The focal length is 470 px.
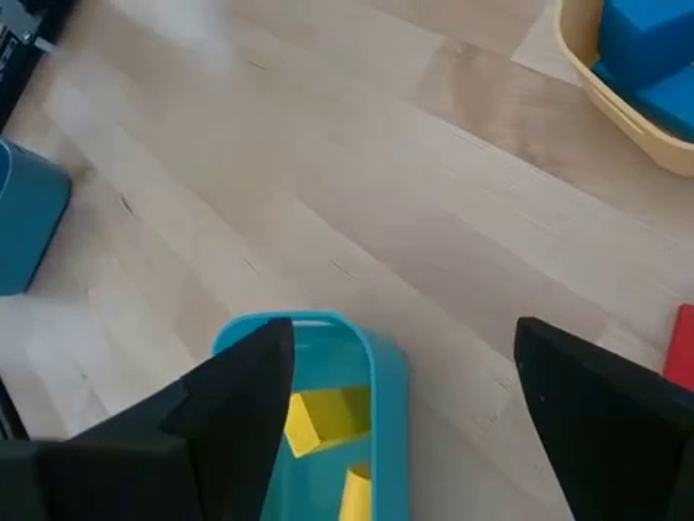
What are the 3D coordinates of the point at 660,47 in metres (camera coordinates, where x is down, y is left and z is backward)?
(-0.092, -0.135, -0.194)

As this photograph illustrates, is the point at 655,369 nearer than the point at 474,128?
Yes

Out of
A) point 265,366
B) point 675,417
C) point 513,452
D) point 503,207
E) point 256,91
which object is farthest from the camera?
point 256,91

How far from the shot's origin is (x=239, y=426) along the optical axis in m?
0.071

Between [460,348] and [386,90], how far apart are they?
0.170m

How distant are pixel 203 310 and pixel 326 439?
167 millimetres

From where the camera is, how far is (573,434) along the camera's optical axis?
0.084 m

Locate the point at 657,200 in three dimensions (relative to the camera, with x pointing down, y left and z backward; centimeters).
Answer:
(-2.8, -14.7, -21.3)

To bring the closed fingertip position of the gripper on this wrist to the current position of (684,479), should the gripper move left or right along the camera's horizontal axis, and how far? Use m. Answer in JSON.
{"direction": "right", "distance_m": 0.028}

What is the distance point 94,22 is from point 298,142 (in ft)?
1.121

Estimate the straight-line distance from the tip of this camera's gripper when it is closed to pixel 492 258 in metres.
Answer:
0.156

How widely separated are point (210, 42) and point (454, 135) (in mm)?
250

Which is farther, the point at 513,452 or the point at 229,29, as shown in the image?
the point at 229,29

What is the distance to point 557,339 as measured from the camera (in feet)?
0.298

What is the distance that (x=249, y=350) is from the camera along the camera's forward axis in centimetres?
8.5

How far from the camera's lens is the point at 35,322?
466 mm

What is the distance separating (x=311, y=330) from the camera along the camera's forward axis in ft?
0.921

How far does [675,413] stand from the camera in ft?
0.203

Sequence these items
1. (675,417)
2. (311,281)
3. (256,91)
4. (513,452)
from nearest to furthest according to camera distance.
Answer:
(675,417)
(513,452)
(311,281)
(256,91)

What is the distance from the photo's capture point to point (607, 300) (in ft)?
0.716

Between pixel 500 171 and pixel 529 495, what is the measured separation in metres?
0.166

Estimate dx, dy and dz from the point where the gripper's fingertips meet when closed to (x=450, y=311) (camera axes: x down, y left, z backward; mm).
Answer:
(10, -42, -148)

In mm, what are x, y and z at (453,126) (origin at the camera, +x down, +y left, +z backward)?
(-79, -63, -275)

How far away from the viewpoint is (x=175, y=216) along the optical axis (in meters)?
0.387

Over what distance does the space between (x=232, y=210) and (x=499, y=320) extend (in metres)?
0.212

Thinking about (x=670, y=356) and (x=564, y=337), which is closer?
(x=564, y=337)

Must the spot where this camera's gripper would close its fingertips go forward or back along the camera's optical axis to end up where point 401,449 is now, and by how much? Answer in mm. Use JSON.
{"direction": "forward", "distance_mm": 128}
